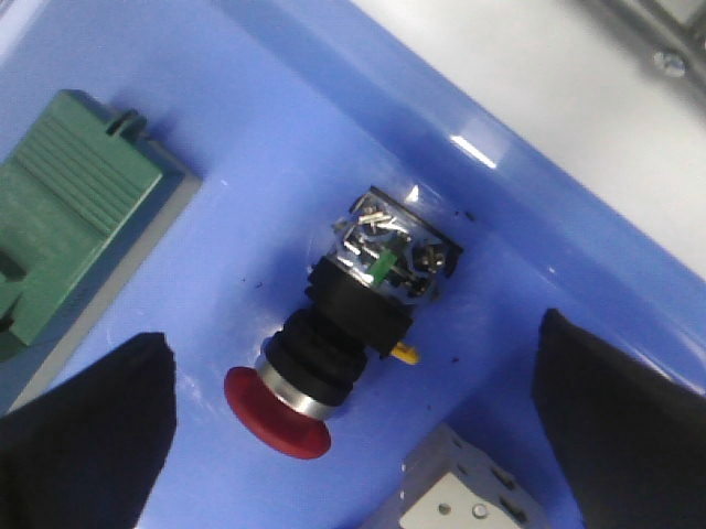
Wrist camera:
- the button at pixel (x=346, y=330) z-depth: 0.149 meters.
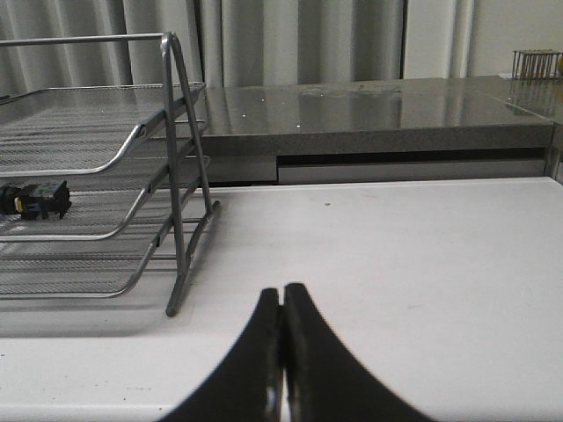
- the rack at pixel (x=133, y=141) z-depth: 0.386 meters.
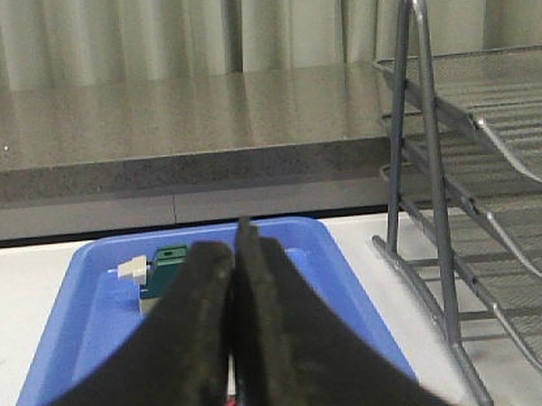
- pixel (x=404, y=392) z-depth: 0.068 meters.
